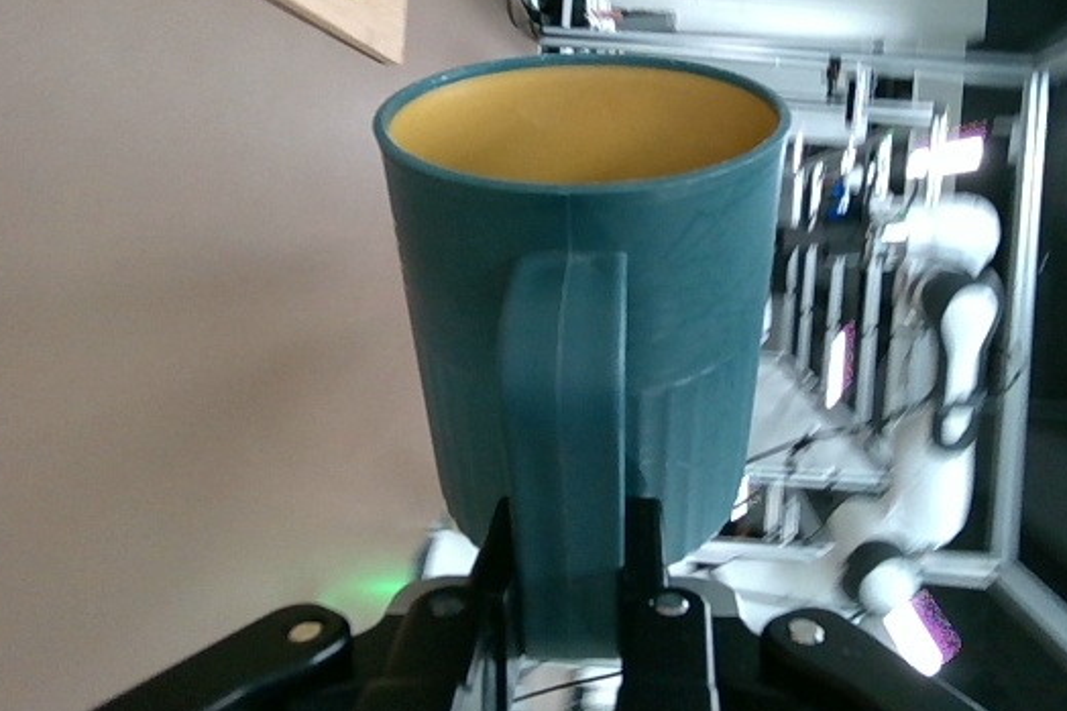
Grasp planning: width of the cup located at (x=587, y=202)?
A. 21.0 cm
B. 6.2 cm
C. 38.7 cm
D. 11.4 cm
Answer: B.
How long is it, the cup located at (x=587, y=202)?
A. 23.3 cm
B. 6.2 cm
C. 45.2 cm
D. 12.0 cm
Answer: D.
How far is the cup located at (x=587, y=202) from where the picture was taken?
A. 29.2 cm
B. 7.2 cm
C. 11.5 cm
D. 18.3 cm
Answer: C.
